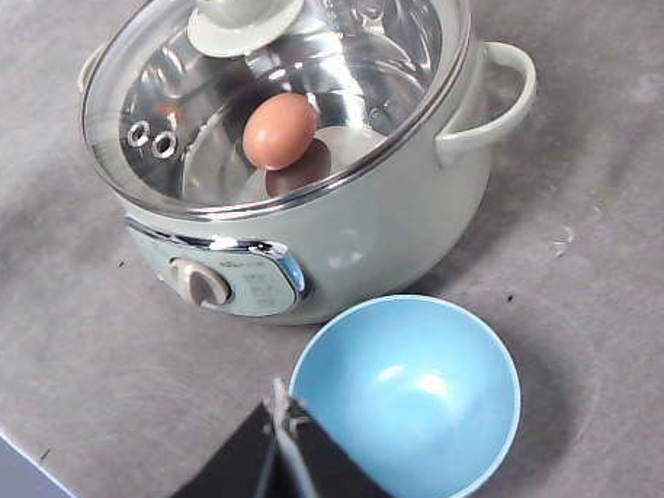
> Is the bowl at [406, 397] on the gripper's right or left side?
Right
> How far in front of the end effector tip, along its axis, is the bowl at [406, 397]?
0.225 m
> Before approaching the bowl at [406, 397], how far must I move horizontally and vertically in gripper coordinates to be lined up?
Right 0.076 m, down 0.129 m
